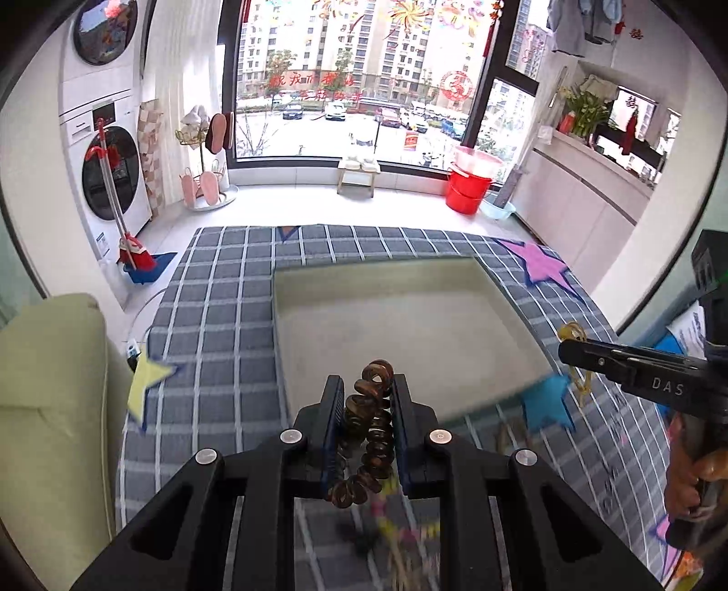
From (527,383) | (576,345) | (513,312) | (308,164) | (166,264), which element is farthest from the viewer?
(308,164)

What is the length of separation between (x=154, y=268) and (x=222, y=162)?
954 mm

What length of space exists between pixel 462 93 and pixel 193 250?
2092 millimetres

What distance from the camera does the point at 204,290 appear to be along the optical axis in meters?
0.315

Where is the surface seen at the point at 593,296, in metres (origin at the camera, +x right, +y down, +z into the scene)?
(1.312, -0.083, 1.237)

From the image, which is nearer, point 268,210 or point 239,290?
point 239,290

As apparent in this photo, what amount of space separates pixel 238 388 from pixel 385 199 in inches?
71.01

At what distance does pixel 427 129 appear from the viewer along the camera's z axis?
1718 millimetres

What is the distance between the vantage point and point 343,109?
61.13 inches

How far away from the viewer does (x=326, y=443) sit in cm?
7.2

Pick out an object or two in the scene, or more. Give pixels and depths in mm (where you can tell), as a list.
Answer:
- brown spiral coil hair tie (369, 432)
- yellow cord (574, 337)
- shallow beige tray (410, 327): 322 mm
- grey checked cloth (219, 318): 292 mm
- green sofa (50, 409)

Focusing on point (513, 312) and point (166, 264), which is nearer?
point (513, 312)

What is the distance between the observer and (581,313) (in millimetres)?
409

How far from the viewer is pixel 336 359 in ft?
0.914

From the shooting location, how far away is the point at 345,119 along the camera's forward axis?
1.611m

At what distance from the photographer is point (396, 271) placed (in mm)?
364

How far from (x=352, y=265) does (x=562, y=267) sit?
488 millimetres

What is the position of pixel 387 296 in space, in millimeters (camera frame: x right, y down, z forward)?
(26, -19, 353)
